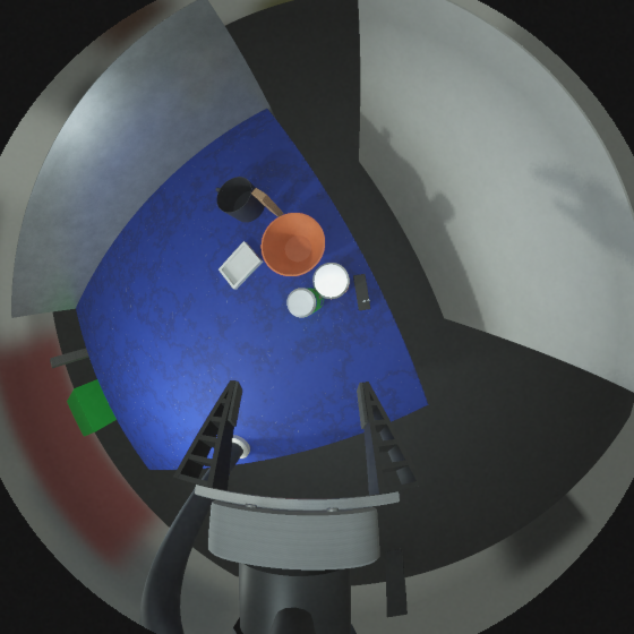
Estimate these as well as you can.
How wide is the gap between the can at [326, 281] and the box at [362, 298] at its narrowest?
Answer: 0.011 metres
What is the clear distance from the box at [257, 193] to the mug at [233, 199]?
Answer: 0.021 metres
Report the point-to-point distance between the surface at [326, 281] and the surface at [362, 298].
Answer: 0.127 metres
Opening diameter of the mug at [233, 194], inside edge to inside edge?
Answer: 0.092 metres
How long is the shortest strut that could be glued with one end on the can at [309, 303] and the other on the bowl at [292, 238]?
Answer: 0.030 metres
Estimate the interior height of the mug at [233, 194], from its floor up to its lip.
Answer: 0.085 metres
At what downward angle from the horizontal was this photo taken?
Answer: 79 degrees
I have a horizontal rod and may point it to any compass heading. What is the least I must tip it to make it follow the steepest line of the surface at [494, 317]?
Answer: 90 degrees
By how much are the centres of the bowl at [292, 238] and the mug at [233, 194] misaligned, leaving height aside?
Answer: 0.188 metres
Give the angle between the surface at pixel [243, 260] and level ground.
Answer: 1 degree
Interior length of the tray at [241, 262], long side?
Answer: 0.088 metres
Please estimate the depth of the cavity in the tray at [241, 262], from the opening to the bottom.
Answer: 0.010 metres
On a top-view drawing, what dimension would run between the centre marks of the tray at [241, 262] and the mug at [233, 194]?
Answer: 0.163 metres
